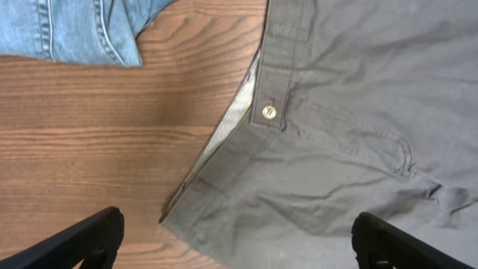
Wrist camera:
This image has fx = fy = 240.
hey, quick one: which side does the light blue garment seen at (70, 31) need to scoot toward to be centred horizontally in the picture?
right

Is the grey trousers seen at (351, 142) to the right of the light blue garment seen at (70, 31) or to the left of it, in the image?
right

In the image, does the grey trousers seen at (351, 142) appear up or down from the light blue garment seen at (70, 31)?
down

